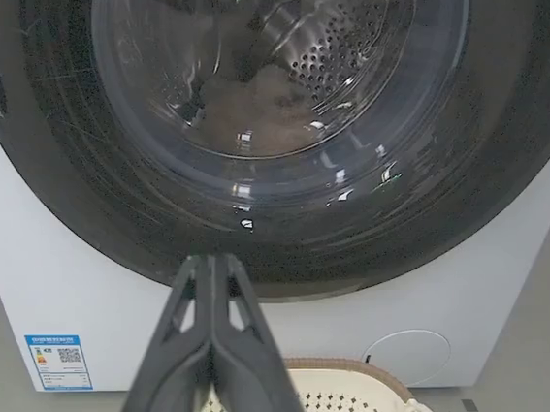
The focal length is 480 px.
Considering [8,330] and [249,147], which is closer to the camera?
[249,147]

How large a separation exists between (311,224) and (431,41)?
0.619 ft

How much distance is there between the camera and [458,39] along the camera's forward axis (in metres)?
0.41

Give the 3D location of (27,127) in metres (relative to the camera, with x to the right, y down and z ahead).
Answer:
(-0.211, -0.067, 0.387)

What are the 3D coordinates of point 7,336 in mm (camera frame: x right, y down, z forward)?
(-443, 217, 725)

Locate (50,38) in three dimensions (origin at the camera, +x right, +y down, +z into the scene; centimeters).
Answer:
(-17.9, -13.5, 36.9)

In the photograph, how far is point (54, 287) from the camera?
51.1 cm

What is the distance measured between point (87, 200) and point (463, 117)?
336mm

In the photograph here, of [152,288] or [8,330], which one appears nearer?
[152,288]

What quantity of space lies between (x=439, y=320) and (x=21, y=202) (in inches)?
19.58

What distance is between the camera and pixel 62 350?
566mm

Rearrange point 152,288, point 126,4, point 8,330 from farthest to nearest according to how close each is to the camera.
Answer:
point 8,330 > point 152,288 > point 126,4

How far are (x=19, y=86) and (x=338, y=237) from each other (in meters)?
0.31

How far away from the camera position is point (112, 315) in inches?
21.28

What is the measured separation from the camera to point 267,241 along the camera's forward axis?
45.9 cm

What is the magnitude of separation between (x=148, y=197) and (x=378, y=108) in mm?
231

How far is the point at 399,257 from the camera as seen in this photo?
471 mm

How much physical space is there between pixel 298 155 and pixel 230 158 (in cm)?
6.9

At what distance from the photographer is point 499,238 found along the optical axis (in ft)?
1.75

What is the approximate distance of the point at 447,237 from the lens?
46.3cm

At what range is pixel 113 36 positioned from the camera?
1.317 feet

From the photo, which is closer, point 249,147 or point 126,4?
point 126,4

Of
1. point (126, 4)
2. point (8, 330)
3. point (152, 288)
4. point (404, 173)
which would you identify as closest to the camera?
point (126, 4)
